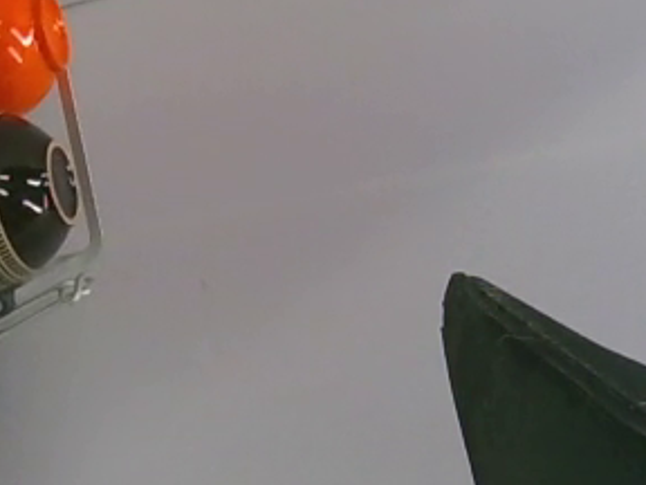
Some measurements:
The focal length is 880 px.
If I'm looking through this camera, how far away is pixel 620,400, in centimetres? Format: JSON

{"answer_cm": 9.6}

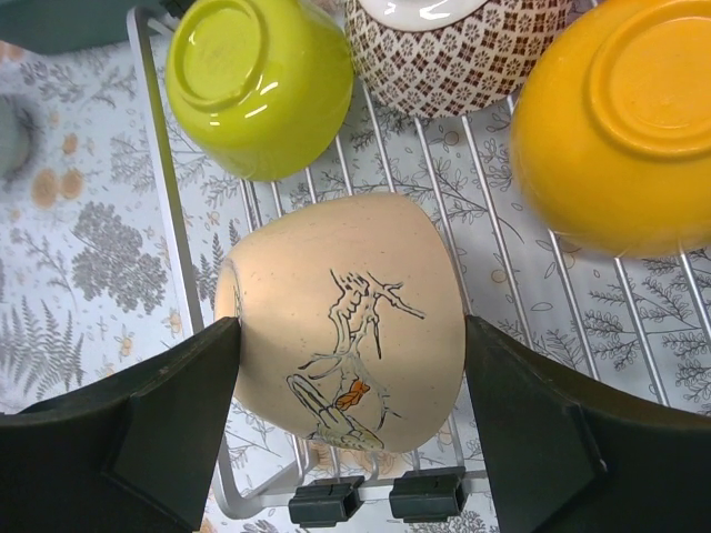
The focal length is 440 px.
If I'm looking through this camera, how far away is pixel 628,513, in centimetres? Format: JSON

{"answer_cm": 6.3}

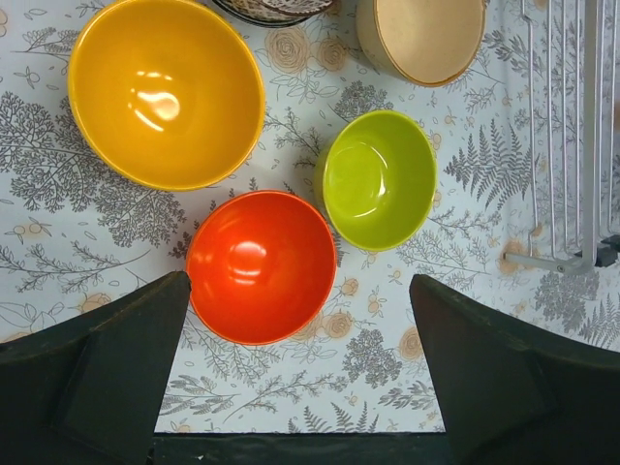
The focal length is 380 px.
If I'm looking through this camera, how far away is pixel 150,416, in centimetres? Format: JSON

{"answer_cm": 11.4}

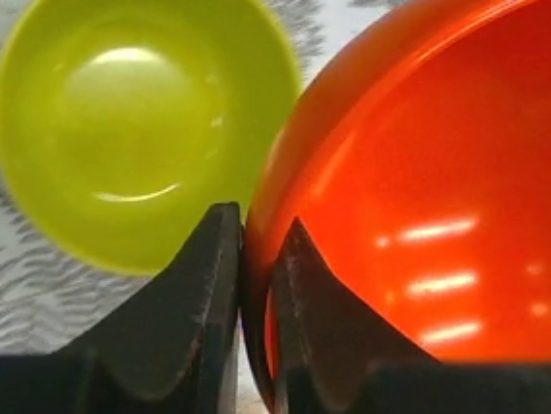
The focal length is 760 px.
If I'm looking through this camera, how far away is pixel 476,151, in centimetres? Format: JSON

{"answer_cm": 16.9}

